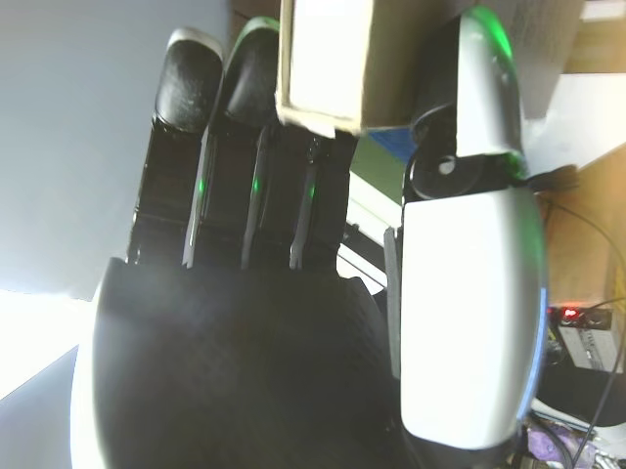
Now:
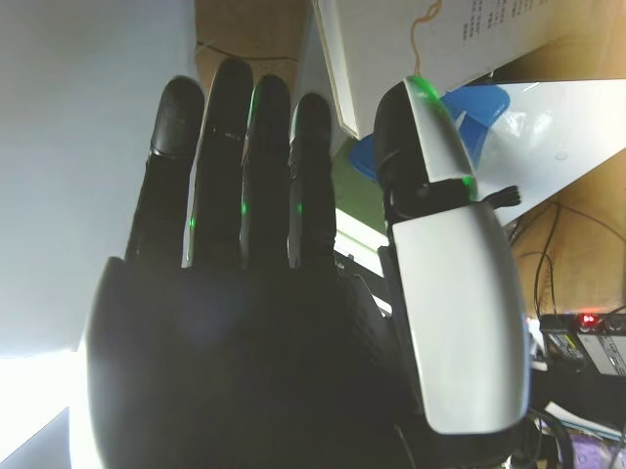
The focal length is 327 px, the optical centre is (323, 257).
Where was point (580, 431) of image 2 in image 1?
[552, 421]
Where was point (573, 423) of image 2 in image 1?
[546, 414]
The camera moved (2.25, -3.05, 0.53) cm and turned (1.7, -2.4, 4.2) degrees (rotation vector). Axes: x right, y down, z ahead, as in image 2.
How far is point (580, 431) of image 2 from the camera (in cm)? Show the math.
Match in image 1: (552, 421)
Lens distortion: too large to triangulate
Depth by eye ≈ 88.1 cm
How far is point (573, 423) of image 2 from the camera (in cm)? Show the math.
Match in image 1: (546, 414)
Lens distortion: too large to triangulate
Depth by eye ≈ 87.5 cm
